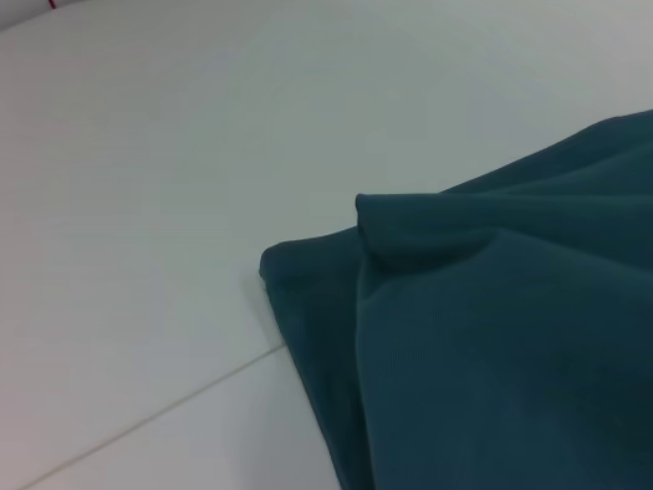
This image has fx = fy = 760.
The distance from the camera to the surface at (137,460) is 28.1 centimeters.
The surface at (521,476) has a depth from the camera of 23.5 centimeters.
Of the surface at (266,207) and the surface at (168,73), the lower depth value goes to the surface at (266,207).
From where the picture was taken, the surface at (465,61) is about 45.8 centimeters away.
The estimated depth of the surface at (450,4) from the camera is 52.6 centimeters.
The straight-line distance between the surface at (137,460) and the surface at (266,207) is 15.3 centimeters.
